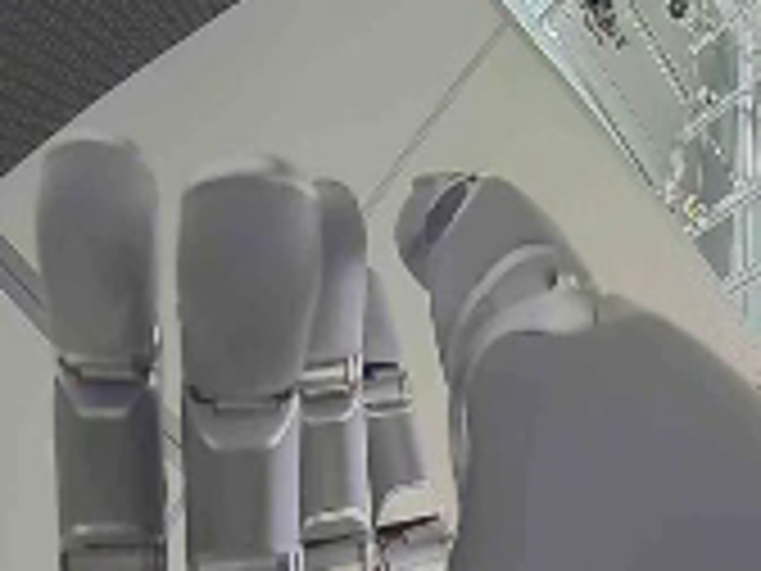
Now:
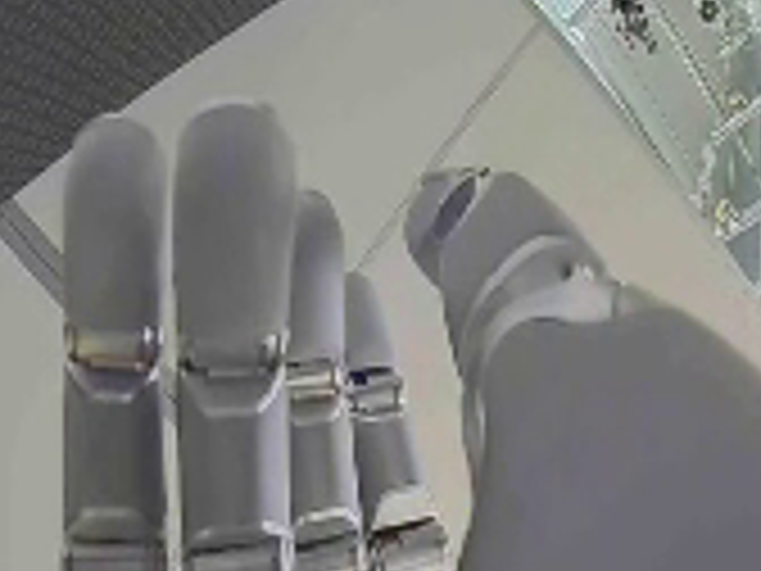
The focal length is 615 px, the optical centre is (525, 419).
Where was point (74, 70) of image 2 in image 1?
[19, 85]
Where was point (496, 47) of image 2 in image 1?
[462, 45]
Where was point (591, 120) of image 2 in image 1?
[556, 118]
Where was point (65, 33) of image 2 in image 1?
[7, 50]
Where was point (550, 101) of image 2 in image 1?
[515, 100]
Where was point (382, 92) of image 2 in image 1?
[347, 92]
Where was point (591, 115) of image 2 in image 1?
[556, 113]
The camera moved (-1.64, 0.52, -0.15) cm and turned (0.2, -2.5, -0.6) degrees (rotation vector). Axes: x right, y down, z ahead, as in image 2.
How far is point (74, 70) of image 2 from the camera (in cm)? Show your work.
Match in image 1: (19, 85)
Lens distortion: too large to triangulate
Depth ≈ 25.8 cm
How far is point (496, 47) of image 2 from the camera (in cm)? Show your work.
Match in image 1: (462, 45)
Lens distortion: too large to triangulate
Depth ≈ 140.3 cm
